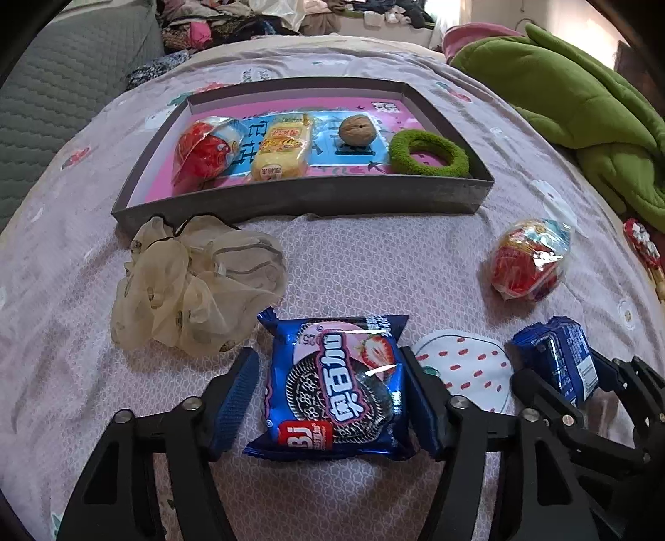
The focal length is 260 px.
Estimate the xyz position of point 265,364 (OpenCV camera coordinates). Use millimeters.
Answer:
(-29, 37, 113)

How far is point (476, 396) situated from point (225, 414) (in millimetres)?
112

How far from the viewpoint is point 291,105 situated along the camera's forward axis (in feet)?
0.825

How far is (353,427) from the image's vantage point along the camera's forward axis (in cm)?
8.0

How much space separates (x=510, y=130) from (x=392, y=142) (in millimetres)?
294

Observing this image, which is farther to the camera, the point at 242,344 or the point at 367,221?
the point at 367,221

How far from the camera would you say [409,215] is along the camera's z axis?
17.5 cm

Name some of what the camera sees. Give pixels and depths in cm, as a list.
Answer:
- grey tray [291, 200]: 15.8 cm
- walnut [356, 130]: 19.1 cm
- yellow biscuit pack [283, 148]: 16.3 cm
- red egg-shaped snack [208, 152]: 15.3 cm
- beige chiffon scrunchie [195, 283]: 9.6 cm
- blue strawberry-cookie pack [333, 387]: 8.7 cm

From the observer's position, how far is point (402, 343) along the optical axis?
4.70 inches

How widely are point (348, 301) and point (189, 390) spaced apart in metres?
0.093

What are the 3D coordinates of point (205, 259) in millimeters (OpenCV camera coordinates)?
(-58, -12, 111)

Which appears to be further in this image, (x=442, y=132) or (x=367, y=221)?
(x=442, y=132)

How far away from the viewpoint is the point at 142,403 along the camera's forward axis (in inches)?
3.84

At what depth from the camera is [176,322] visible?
93 mm

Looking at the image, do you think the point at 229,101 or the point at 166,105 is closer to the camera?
the point at 229,101

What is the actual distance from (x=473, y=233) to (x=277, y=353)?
16.0 centimetres

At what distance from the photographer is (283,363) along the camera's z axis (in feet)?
0.297

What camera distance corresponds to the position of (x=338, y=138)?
21.6cm
